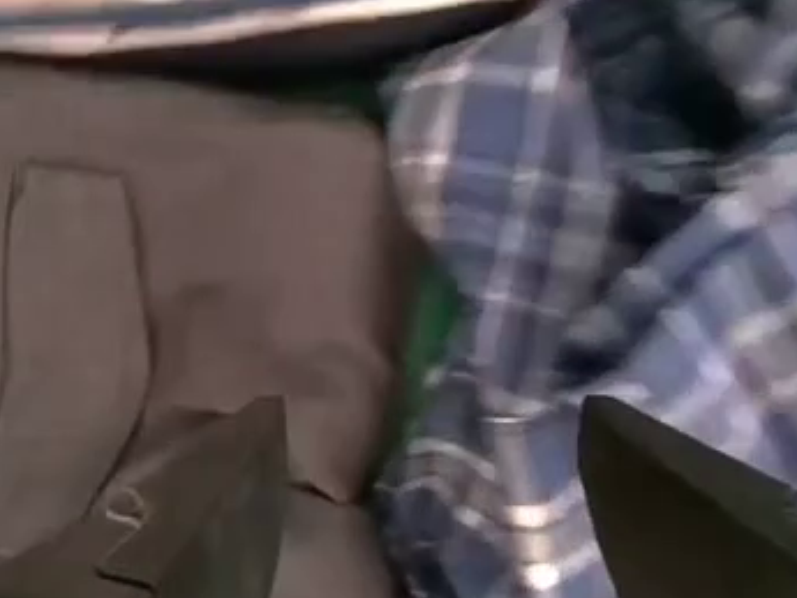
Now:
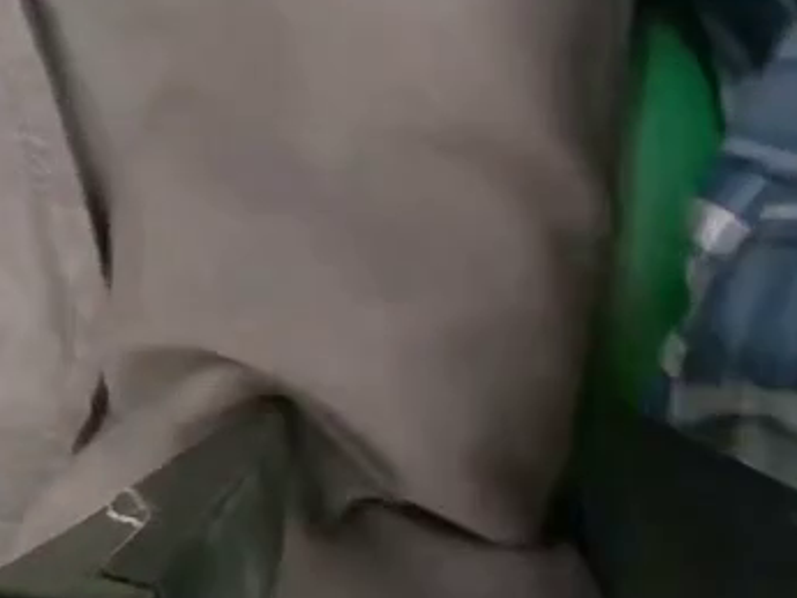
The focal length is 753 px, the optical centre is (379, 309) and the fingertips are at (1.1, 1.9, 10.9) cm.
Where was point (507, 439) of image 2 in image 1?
[346, 457]
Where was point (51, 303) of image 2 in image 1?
[121, 376]
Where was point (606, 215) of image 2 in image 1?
[394, 373]
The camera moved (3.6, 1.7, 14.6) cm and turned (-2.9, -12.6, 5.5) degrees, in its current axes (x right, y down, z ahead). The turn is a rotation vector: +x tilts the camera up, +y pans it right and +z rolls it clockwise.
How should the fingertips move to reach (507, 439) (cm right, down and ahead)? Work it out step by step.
In image 1: (346, 457)
Lens distortion: small, but there's too little parallax to triangulate reliably
Depth ≈ 10.0 cm
Right of the camera = (x − centre x) × depth ÷ focal length = (507 − 379) × 10.0 ÷ 753 = 1.7 cm
Down from the camera = (y − centre y) × depth ÷ focal length = (439 − 309) × 10.0 ÷ 753 = 1.7 cm
Offset = (right, down, depth) − fingertips = (1.7, 1.7, 10.0) − (1.1, 1.9, 10.9) = (0.6, -0.2, -0.9) cm
Between the fingers? yes
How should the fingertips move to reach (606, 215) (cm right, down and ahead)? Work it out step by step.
In image 1: (394, 373)
Lens distortion: small
Corrected for the turn = (394, 373) rotated by (2.9, 12.6, -5.5) degrees = (567, 326)
Parallax in y = 326 − 215 = 111 px
Pixels from centre = 326 − 309 = 17 px
Depth = (focal length × move down − pixels from centre × move ahead) ÷ parallax = (753 × 1.7 − 17 × 14.6) ÷ 111 = (1280.1 − 248.2) ÷ 111 = 1031.9 ÷ 111 = 9.3 cm
Right of the camera = (x − centre x) × depth ÷ focal length = (606 − 379) × 9.3 ÷ 753 = 2.8 cm
Down from the camera = (y − centre y) × depth ÷ focal length = (215 − 309) × 9.3 ÷ 753 = -1.2 cm
Offset = (right, down, depth) − fingertips = (2.8, -1.2, 9.3) − (1.1, 1.9, 10.9) = (1.7, -3.1, -1.6) cm
Between the fingers? no
